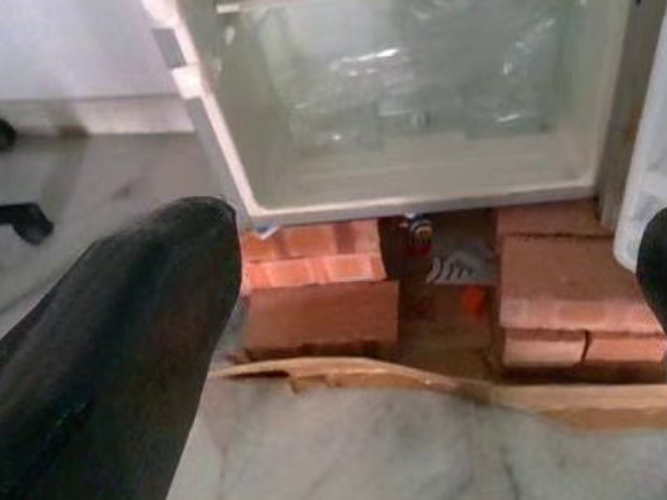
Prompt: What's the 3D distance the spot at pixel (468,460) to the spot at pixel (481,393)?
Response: About 3.2in apart.

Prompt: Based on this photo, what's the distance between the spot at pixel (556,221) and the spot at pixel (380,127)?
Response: I'd say 9.5in.

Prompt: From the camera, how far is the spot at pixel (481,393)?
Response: Roughly 31.8in.

